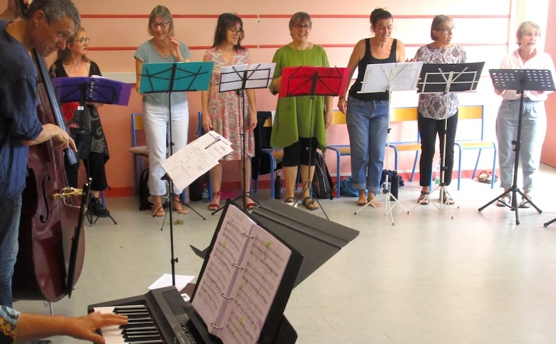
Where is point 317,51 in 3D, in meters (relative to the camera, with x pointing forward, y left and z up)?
(4.46, -0.32, 0.99)

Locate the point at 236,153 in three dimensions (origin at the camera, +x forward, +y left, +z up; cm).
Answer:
(454, 35, 16)

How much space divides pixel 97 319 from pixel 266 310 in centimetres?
52

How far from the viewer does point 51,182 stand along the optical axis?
2243 mm

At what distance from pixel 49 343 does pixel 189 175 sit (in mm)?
1040

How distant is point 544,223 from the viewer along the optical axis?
426 cm

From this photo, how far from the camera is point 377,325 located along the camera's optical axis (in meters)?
2.65

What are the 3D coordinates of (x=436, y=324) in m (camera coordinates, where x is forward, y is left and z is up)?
(2.66, -0.76, -0.73)

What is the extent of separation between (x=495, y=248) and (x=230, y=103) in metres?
2.25

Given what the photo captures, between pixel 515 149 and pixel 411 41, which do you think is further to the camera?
pixel 411 41

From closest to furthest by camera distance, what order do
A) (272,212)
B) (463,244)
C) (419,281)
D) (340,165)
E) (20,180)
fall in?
(272,212) → (20,180) → (419,281) → (463,244) → (340,165)

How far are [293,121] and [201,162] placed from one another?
2.33 m

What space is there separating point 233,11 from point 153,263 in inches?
105

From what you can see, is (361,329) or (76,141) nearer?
(361,329)

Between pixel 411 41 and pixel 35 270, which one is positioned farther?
pixel 411 41

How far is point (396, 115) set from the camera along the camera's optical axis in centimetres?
540

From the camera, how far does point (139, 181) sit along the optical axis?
4.68m

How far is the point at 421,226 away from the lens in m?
4.20

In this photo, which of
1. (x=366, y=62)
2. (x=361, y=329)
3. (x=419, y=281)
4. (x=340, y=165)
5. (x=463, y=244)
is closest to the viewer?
(x=361, y=329)

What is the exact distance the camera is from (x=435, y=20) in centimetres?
443

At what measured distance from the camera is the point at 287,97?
171 inches

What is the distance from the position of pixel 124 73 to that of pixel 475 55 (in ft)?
11.5

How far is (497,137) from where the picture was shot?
4.79 metres
